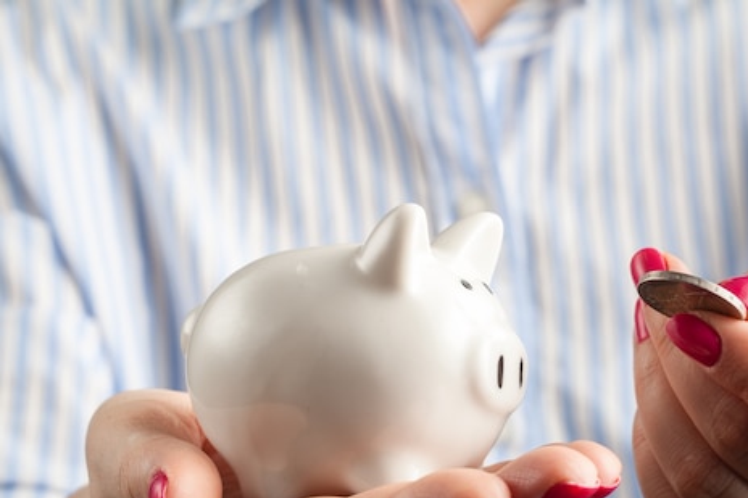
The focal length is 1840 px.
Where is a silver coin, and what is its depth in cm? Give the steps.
Pixel: (687, 294)
Endpoints: (639, 284), (745, 307)
Size in pixels = sqrt((745 - 639)^2 + (307 - 284)^2) = 108 px
Physical size: about 2.4 cm
Distance = focal length * physical size / size in pixels = 1840 * 2.4 / 108 = 40.9 cm
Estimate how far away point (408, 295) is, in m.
0.43
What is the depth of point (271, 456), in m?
0.43
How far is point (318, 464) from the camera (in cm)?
43.1
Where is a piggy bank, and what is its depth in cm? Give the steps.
Pixel: (357, 360)
Endpoints: (199, 415), (502, 308)
Size in pixels = sqrt((502 - 199)^2 + (415 - 308)^2) = 321 px
Physical size: about 7.5 cm
Distance = focal length * physical size / size in pixels = 1840 * 7.5 / 321 = 43.0 cm
